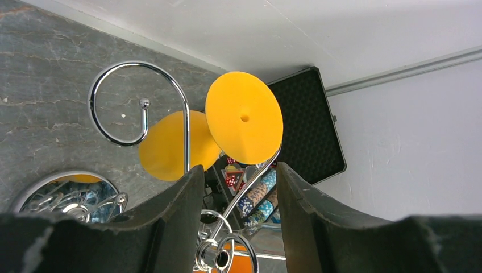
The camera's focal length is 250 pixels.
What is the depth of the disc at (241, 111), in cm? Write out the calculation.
Physical size ≈ 7.5 cm
Opposite edges: (226, 73), (261, 161)
Apparent size = sqrt((261 - 226)^2 + (161 - 73)^2) = 95 px
Depth = focal length * physical size / apparent size = 250 * 7.5 / 95 = 19.7 cm
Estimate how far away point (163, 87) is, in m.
0.524
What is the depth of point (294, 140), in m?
0.718
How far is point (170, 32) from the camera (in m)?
0.516
